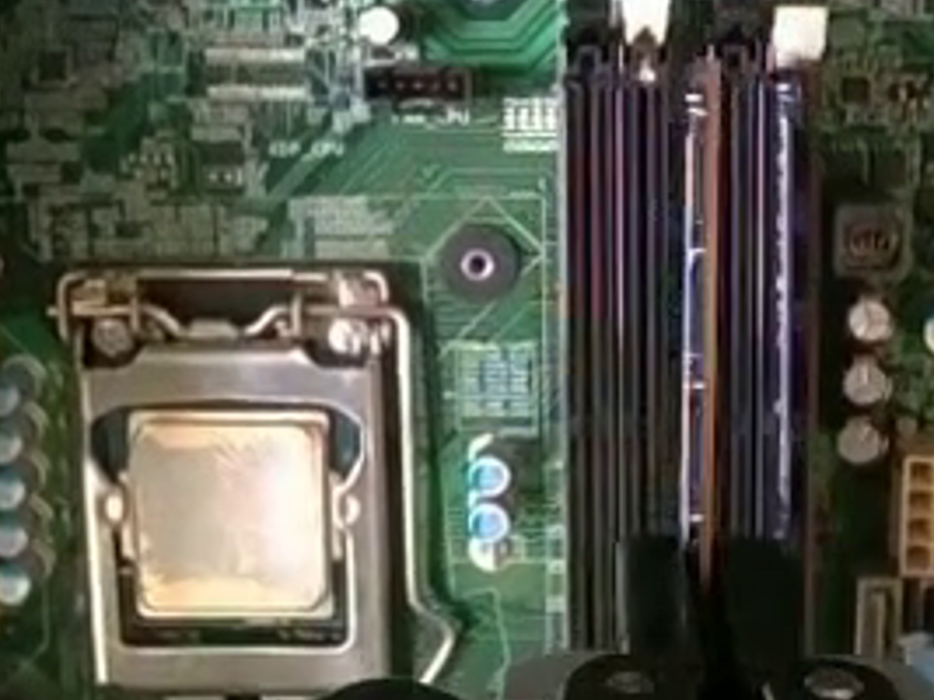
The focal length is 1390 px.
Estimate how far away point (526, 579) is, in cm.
21.6
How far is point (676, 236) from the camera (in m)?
0.201
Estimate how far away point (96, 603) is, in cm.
21.1
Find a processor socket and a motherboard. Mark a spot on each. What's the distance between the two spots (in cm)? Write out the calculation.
Processor socket: at (229, 544), depth ~ 21.0 cm
Motherboard: at (29, 362), depth ~ 21.0 cm
Gap across the image ~ 4.1 cm
Depth gap = 21.0 - 21.0 = 0.0 cm
Total distance = sqrt(gap across the image**2 + depth gap**2) = sqrt(4.1**2 + 0.0**2) = 4.1 cm
